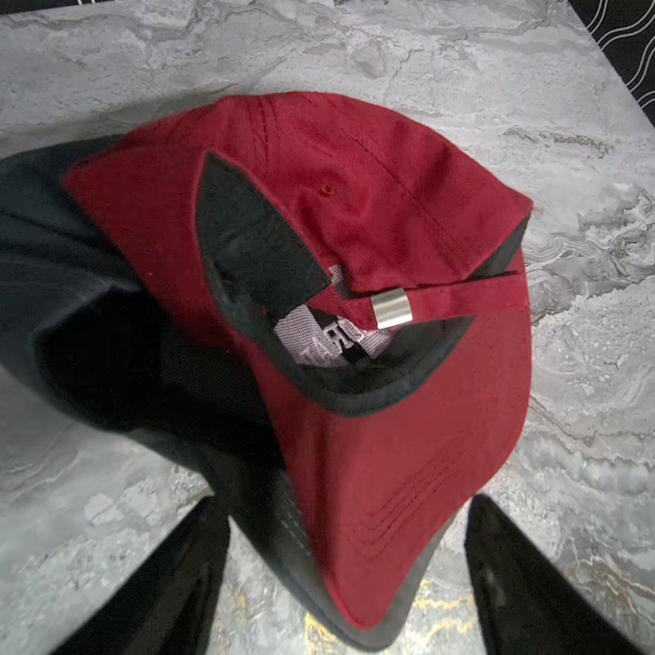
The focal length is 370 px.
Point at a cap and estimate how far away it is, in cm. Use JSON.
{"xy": [416, 426], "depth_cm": 17.8}
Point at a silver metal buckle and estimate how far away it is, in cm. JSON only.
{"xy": [390, 303], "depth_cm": 20.2}
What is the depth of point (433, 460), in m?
0.18
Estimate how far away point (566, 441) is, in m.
0.24
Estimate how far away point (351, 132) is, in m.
0.20
